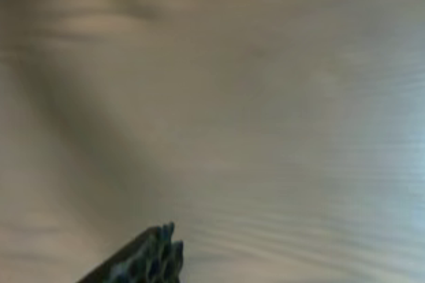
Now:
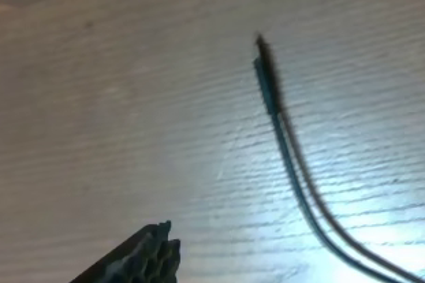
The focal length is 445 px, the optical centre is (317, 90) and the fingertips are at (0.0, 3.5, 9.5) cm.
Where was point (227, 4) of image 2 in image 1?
out of view
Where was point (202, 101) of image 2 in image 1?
[413, 95]
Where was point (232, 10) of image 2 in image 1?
out of view
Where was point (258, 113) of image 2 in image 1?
out of view
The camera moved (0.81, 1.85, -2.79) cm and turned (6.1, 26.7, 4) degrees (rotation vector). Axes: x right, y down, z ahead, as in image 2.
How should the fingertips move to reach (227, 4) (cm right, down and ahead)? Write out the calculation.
Match in image 1: out of view, so can't triangulate
Depth by eye ≈ 21.9 cm
Right of the camera = (x - centre x) · depth / focal length = (227 - 317) · 21.9 / 445 = -4.4 cm
Down from the camera = (y - centre y) · depth / focal length = (4 - 90) · 21.9 / 445 = -4.2 cm
Offset = (right, down, depth) - fingertips = (-4.4, -4.2, 21.9) - (0.0, 3.5, 9.5) = (-4.4, -7.7, 12.4) cm
Between the fingers? no
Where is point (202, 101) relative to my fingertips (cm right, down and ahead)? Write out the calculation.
Match in image 1: (413, 95)
Lens distortion: small
With the camera's turn undone = (413, 95) rotated by (-6.1, -26.7, -4) degrees = (203, 144)
Shift in y = 144 - 101 = 43 px
Pixels from centre = 144 - 90 = 54 px
Depth = (focal length · move down - pixels from centre · move ahead) / shift = (445 · 1.85 - 54 · (-2.79)) / 43 = (823.25 - (-150.66)) / 43 = 973.91 / 43 = 22.6 cm
Right of the camera = (x - centre x) · depth / focal length = (202 - 317) · 22.6 / 445 = -5.8 cm
Down from the camera = (y - centre y) · depth / focal length = (101 - 90) · 22.6 / 445 = 0.6 cm
Offset = (right, down, depth) - fingertips = (-5.8, 0.6, 22.6) - (0.0, 3.5, 9.5) = (-5.8, -2.9, 13.1) cm
Between the fingers? no
